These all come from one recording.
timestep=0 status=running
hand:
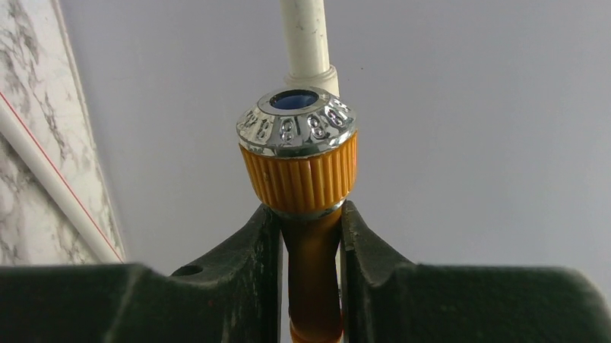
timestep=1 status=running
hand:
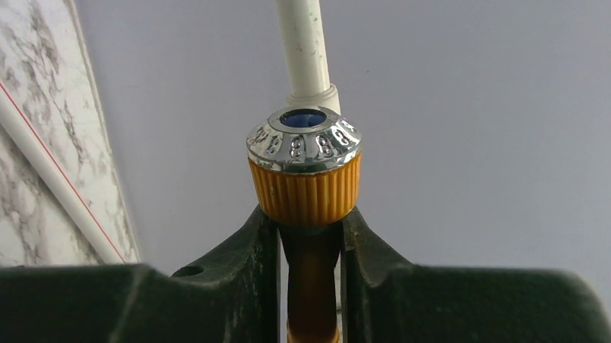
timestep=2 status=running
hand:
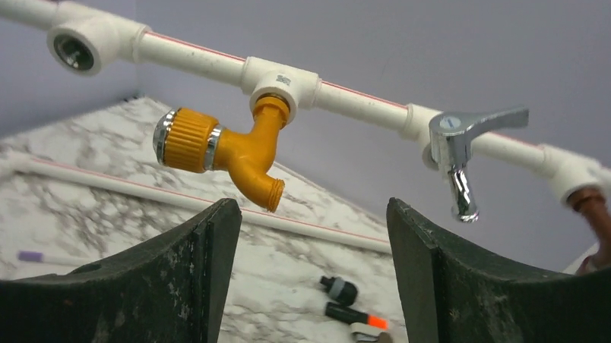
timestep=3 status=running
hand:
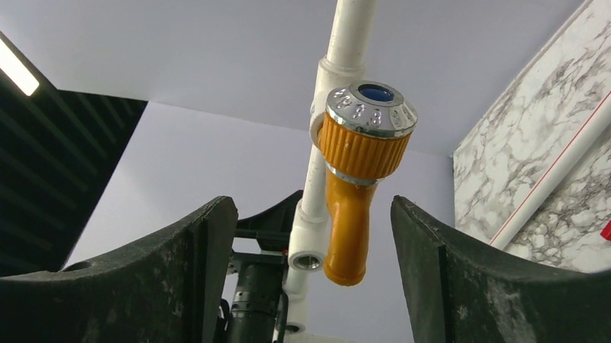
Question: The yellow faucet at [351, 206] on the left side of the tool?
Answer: No

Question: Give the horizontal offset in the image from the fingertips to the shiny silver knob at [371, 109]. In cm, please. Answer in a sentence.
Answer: The lateral offset of the shiny silver knob at [371, 109] from the gripper fingertips is 2.4 cm to the right.

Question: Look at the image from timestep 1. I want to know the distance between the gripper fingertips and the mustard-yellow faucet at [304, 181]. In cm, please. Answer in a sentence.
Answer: The straight-line distance between the gripper tips and the mustard-yellow faucet at [304, 181] is 5.4 cm.

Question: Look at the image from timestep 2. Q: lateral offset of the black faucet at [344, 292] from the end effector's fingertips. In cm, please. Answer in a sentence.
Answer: Measured left/right from the fingertips, the black faucet at [344, 292] sits 4.0 cm to the right.

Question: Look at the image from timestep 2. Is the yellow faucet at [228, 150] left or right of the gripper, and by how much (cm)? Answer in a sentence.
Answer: Compared with the fingertips, the yellow faucet at [228, 150] sits off to the side by 5.2 cm to the left.

